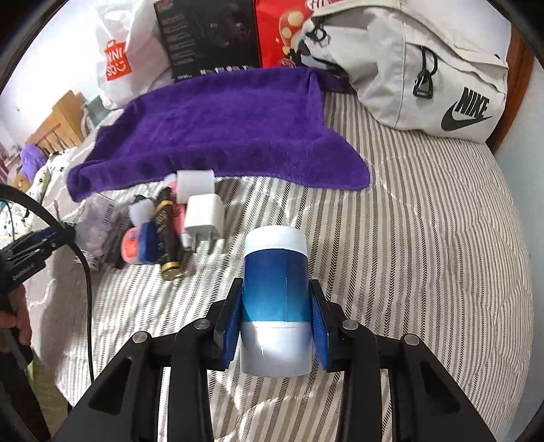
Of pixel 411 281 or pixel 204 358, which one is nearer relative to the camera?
pixel 204 358

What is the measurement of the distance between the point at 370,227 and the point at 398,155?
0.367ft

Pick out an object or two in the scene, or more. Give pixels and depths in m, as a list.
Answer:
- blue-and-white tube [277, 299]: 0.090 m

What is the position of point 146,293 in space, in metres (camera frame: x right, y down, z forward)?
(-0.107, 0.051, 0.143)

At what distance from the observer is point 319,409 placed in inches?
3.90

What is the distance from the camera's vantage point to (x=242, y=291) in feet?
0.336

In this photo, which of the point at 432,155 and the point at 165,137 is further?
the point at 165,137

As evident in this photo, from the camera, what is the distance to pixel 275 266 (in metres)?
0.098

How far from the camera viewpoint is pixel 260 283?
0.313ft

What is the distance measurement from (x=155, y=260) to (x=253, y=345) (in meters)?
0.112

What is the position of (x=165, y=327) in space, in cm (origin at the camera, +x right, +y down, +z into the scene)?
(-8.4, 7.3, 13.0)

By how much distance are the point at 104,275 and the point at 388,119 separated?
370 mm

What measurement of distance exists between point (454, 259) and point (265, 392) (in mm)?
190

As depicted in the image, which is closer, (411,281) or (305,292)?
(305,292)

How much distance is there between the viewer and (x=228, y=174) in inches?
7.48

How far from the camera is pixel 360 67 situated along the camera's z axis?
0.596 feet

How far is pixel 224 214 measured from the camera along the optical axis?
0.571 ft

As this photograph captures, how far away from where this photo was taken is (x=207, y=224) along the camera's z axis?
144mm
